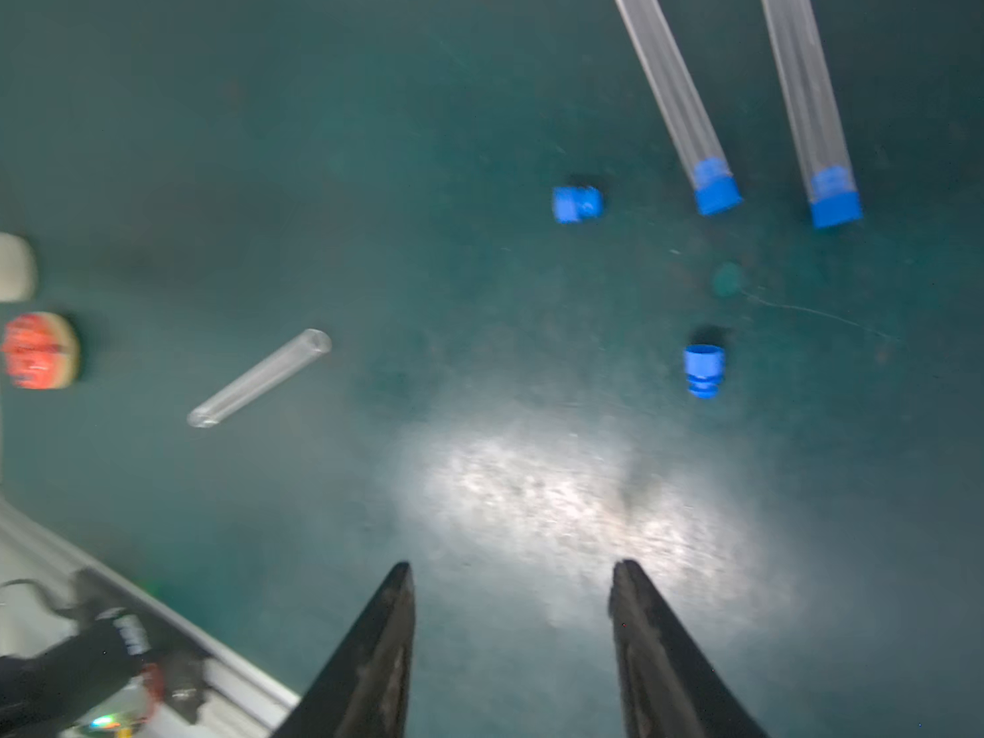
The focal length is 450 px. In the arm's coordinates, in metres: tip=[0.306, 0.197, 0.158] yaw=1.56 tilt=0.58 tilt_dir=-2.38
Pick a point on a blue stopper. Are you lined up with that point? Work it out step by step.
Blue stopper: pixel (702, 356)
Going straight down, the gripper lands at: (628, 429)
Gap right in the picture ≈ 0.034 m
Gap up in the picture ≈ 0.038 m
Picture right, in the arm's axes = (cos(yaw), sin(yaw)) = (cos(1.56), sin(1.56)) = (0.011, 1.000)
Picture up, in the arm's axes = (-sin(yaw), cos(yaw)) = (-1.000, 0.011)
Move = gap right × picture right + gap up × picture up = 0.034 × (0.011, 1.000) + 0.038 × (-1.000, 0.011) = (-0.038, 0.034) m
Goal = tip + move = (0.306, 0.197) + (-0.038, 0.034) = (0.268, 0.231) m
Length of the move = √((-0.038)² + 0.034²) = 0.051 m
Lined up (within 0.02 m)? 0.051 ≥ 0.02, so no
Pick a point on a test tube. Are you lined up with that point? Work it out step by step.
Test tube: pixel (675, 93)
Going straight down, the gripper lands at: (628, 429)
Gap right in the picture ≈ 0.018 m
Gap up in the picture ≈ 0.148 m
Picture right, in the arm's axes = (cos(yaw), sin(yaw)) = (cos(1.56), sin(1.56)) = (0.011, 1.000)
Picture up, in the arm's axes = (-sin(yaw), cos(yaw)) = (-1.000, 0.011)
Move = gap right × picture right + gap up × picture up = 0.018 × (0.011, 1.000) + 0.148 × (-1.000, 0.011) = (-0.148, 0.020) m
Goal = tip + move = (0.306, 0.197) + (-0.148, 0.020) = (0.158, 0.217) m
Length of the move = √((-0.148)² + 0.020²) = 0.149 m
Lined up (within 0.02 m)? 0.149 ≥ 0.02, so no
